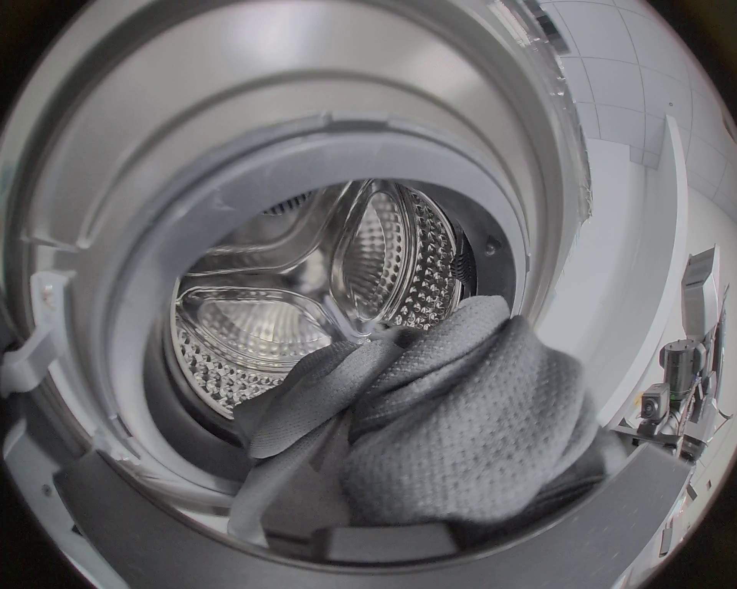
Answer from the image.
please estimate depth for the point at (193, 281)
The distance from the camera to the point at (193, 281) is 274 mm.
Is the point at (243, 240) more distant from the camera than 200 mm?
yes
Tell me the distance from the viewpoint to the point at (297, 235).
Judging by eye, the point at (297, 235) is 325 mm from the camera.
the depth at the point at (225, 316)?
The depth of the point at (225, 316) is 325 mm.
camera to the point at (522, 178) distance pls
In this image, the depth of the point at (522, 178) is roughly 107 mm.
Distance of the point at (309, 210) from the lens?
The distance from the camera to the point at (309, 210) is 323 mm.
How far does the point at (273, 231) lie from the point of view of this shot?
The distance between the lens and the point at (273, 231) is 307 mm.
